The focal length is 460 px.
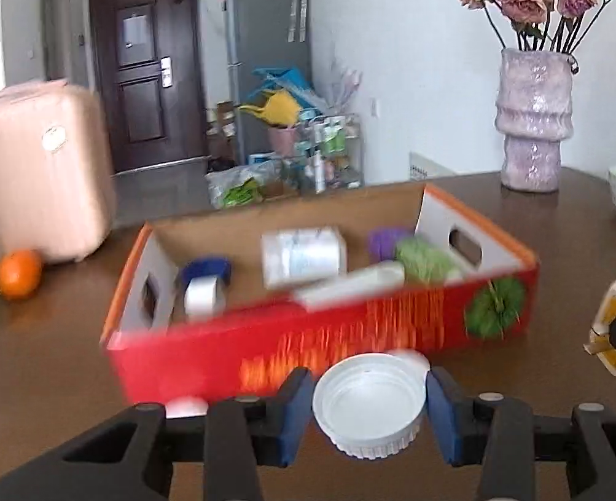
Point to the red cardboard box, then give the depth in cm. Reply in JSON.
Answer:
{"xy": [350, 341], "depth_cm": 31.0}

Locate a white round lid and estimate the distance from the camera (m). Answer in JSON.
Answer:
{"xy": [371, 404], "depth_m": 0.142}

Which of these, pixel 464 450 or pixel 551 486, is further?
pixel 551 486

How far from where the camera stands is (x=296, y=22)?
9.292 ft

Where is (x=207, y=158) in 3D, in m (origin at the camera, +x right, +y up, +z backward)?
(-1.060, 0.953, -4.645)

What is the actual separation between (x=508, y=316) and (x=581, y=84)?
0.692 m

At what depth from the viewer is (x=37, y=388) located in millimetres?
340

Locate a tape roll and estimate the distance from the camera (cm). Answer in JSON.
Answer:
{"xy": [204, 293], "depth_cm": 38.2}

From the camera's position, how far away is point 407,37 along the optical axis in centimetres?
154.0

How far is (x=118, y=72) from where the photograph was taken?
4.159 m

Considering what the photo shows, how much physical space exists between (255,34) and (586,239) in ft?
9.224

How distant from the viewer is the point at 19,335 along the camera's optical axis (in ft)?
1.374

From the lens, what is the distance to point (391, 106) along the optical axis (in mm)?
1800

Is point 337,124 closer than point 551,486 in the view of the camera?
No

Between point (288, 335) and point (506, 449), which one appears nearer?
point (506, 449)

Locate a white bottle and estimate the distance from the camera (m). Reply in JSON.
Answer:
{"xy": [304, 256], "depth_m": 0.443}

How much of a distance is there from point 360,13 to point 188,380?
6.789ft

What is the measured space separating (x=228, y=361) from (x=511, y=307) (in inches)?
8.50

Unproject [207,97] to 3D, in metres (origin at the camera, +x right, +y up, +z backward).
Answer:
(-1.058, 1.562, -4.478)

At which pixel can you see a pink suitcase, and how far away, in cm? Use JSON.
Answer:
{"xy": [15, 181], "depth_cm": 51.0}

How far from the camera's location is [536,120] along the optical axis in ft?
2.078

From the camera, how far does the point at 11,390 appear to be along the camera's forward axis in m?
0.336
